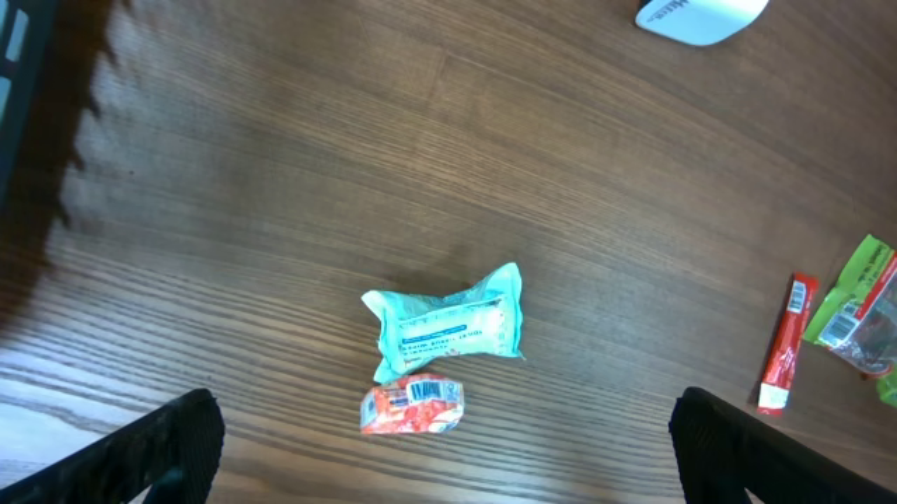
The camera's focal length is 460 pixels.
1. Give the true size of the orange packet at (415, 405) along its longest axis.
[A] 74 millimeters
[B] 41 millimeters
A
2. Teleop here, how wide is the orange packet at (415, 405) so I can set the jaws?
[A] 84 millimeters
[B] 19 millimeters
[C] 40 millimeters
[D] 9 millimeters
C
